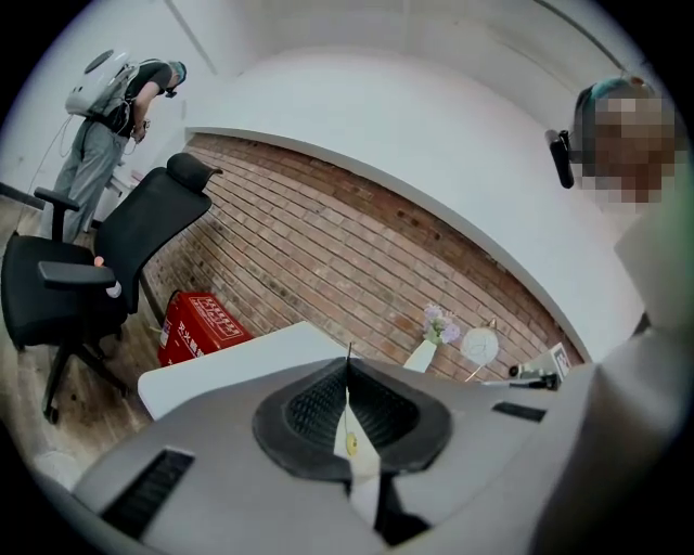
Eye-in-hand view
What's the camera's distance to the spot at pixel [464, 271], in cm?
65.9 cm

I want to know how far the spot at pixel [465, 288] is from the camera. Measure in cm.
65.0 cm

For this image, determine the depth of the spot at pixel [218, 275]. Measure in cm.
76.5 cm

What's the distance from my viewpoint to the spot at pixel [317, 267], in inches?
28.3 in

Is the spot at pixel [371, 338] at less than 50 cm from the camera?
No

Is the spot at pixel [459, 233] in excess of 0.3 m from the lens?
Yes

